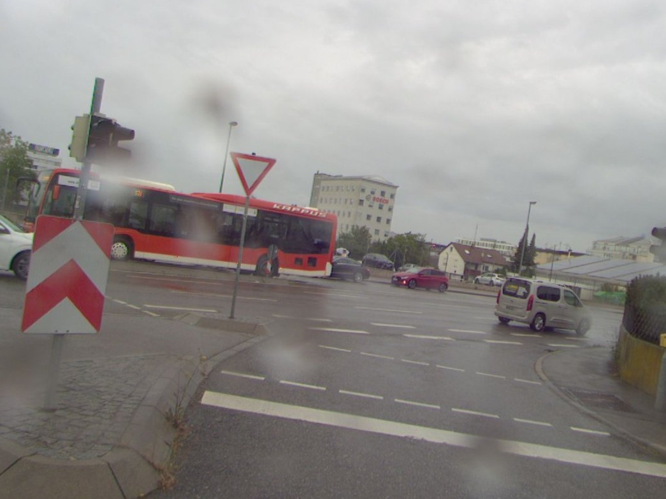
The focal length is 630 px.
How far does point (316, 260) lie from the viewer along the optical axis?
93.3 feet

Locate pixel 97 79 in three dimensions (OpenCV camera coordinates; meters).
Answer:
(-3.06, -2.15, 8.67)

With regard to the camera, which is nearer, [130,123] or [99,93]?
[130,123]

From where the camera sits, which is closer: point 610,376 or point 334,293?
point 610,376

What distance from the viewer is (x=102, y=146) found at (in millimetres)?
8532

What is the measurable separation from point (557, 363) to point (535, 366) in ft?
4.22

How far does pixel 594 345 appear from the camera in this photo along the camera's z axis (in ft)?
64.7

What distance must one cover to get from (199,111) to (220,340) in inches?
150

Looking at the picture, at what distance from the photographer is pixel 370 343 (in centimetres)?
1257

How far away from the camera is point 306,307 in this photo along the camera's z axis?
1802cm

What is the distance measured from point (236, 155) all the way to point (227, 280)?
12.2 m

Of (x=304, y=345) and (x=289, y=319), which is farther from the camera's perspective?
(x=289, y=319)

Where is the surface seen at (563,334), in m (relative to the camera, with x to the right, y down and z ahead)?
(8.47, 3.02, 22.35)

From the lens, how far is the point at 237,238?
26.3 meters

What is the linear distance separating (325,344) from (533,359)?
236 inches

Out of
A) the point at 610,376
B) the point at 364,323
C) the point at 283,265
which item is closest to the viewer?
the point at 610,376

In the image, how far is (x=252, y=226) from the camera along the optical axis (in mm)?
28563

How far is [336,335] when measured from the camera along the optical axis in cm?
1298

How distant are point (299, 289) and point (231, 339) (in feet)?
48.5

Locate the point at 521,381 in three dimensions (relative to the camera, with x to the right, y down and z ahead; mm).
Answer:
(3295, 2228, 10687)

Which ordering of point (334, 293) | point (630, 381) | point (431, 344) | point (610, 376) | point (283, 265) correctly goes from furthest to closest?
point (283, 265)
point (334, 293)
point (431, 344)
point (610, 376)
point (630, 381)

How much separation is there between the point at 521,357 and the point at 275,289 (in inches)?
401

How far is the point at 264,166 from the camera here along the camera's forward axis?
37.9ft
